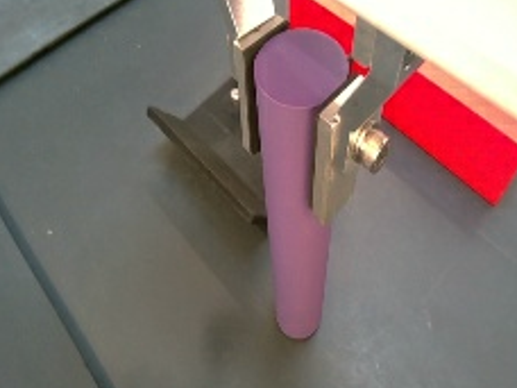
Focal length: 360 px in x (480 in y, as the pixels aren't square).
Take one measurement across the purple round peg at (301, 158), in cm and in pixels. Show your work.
Real size: about 14.6 cm
Edge pixels: (301, 30), (301, 336)
Size in the image = 336 - 30 = 306 px
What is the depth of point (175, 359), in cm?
23.4
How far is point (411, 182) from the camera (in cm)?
29.0
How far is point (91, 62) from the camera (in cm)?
36.2
